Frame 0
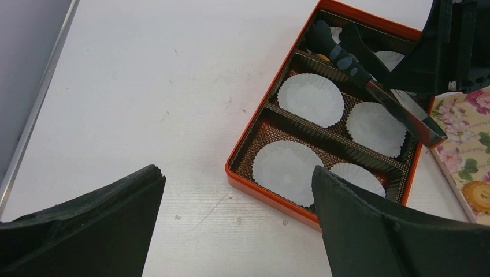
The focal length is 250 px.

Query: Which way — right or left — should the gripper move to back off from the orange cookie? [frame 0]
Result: left
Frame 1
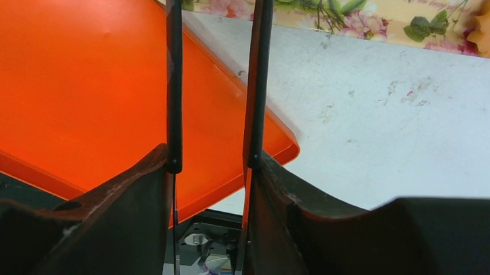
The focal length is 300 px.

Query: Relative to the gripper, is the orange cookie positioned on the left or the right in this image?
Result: right
